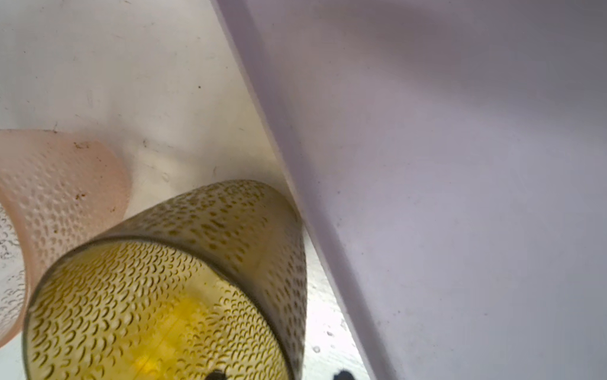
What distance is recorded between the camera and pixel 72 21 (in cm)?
17.7

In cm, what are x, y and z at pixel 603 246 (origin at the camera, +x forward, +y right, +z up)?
(17.0, 12.0, -2.0)

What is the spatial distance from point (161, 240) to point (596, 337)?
18.6 centimetres

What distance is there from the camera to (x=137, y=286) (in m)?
0.15

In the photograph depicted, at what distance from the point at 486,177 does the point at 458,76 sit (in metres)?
0.04

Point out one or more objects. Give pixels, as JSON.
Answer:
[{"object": "brown glass", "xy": [155, 337]}]

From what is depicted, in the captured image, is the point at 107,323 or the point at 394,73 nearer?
the point at 107,323

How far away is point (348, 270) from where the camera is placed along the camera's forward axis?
19.0 cm

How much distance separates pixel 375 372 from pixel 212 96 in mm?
145

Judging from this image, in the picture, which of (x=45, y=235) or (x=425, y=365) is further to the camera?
(x=425, y=365)

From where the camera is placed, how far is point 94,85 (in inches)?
7.24

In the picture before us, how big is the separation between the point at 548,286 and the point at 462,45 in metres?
0.10

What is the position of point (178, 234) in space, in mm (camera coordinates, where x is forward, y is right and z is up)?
(100, -32, -10)

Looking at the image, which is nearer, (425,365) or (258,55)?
(258,55)

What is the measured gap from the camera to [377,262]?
186mm

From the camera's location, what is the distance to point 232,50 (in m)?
0.17

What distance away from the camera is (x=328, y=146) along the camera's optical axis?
17.4 centimetres

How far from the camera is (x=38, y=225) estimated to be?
0.421 ft
